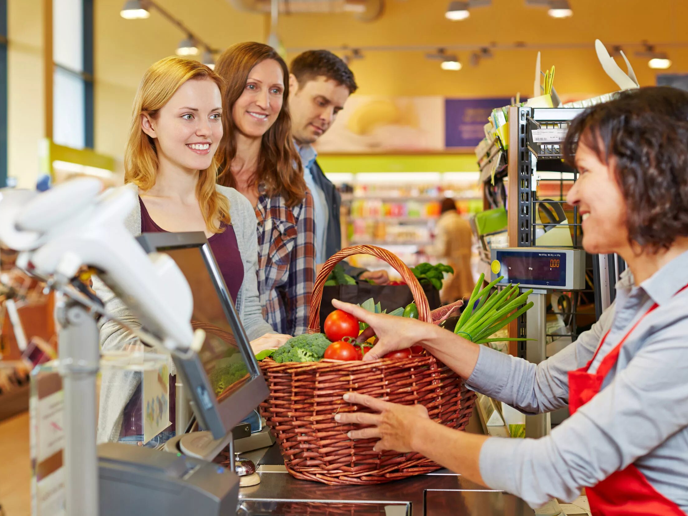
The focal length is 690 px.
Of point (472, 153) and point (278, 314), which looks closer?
point (278, 314)

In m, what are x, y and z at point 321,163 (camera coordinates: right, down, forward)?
(-0.36, -1.51, 10.96)

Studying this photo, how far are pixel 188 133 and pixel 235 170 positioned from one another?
72cm

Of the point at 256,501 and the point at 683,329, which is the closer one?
the point at 683,329

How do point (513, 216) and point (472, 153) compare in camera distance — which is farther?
point (472, 153)

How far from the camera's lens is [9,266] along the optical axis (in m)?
7.16

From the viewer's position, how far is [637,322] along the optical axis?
3.59ft

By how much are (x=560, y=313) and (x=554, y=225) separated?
343 millimetres

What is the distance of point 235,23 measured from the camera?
453 inches

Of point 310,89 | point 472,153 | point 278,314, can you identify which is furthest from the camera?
point 472,153

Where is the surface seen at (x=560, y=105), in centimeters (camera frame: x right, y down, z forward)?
(63, -44, 200)

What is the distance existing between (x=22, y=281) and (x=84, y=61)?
587cm

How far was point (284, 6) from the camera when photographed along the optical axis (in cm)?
962

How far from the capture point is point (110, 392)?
1.45 m

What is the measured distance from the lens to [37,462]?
0.87m

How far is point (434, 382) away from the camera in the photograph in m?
1.33

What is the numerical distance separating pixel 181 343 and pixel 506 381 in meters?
0.83

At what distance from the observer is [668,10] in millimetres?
10836

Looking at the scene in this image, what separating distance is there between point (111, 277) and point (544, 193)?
3.57m

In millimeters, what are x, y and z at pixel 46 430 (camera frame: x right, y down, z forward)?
(-376, 218, 880)

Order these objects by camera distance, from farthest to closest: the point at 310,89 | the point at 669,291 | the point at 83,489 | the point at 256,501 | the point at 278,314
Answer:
the point at 310,89 > the point at 278,314 > the point at 256,501 > the point at 669,291 > the point at 83,489

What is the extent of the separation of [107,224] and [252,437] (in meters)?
0.97

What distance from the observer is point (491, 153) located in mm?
2440
